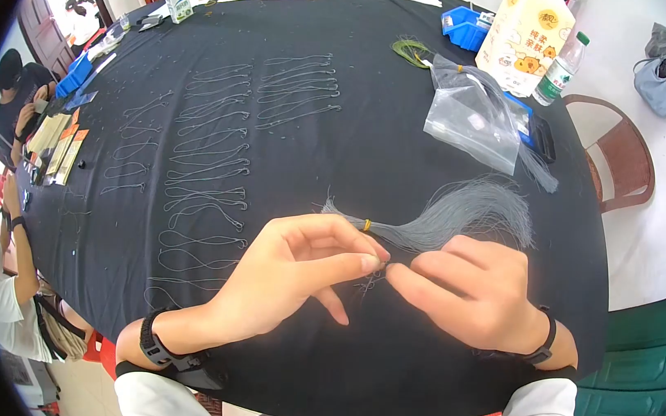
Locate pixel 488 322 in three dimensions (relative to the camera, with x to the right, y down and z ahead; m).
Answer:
(0.084, 0.065, 0.109)

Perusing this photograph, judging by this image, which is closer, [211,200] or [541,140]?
[211,200]

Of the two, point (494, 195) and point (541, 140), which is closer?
point (494, 195)

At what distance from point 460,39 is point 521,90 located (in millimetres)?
182

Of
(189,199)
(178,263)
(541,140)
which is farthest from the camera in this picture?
(541,140)

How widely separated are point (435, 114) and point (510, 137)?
0.449ft

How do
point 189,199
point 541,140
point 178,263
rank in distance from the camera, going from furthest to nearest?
1. point 541,140
2. point 189,199
3. point 178,263

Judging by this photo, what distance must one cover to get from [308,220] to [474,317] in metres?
0.117

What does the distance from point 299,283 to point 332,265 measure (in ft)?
0.075

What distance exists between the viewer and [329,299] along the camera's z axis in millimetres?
180

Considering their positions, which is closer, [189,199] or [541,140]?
[189,199]

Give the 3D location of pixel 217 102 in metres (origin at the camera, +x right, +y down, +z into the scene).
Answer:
(-0.196, -0.174, 0.363)

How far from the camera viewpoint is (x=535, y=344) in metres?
0.146

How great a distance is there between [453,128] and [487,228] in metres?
0.149

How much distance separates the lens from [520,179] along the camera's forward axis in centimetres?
32.6

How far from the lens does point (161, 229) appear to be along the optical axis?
0.921 feet

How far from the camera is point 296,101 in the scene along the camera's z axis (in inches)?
14.32

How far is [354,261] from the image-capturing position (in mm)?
152

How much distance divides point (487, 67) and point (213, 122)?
0.528 metres

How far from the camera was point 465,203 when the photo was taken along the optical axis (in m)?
0.310

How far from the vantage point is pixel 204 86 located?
379 millimetres

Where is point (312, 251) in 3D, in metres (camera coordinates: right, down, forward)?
(-0.016, 0.033, 0.193)

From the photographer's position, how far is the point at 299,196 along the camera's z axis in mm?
308
